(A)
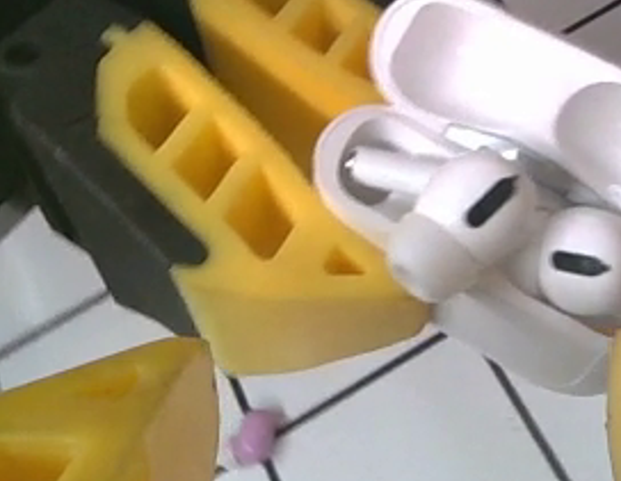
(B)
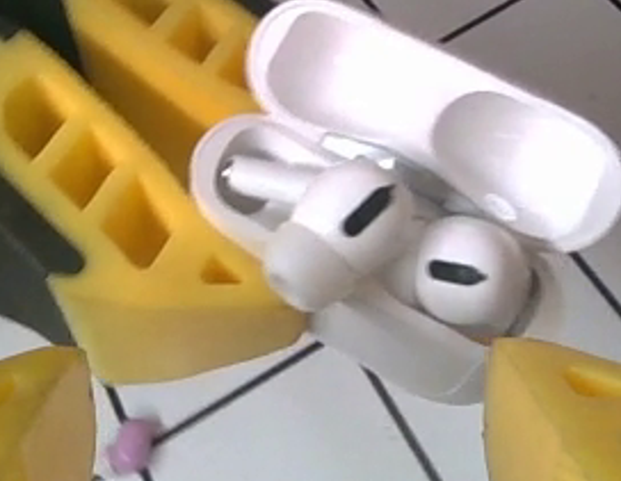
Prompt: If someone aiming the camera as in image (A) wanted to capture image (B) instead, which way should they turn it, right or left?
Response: right

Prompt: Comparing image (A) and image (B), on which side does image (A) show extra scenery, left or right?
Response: left

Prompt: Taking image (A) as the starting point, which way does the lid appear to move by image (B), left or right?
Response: left

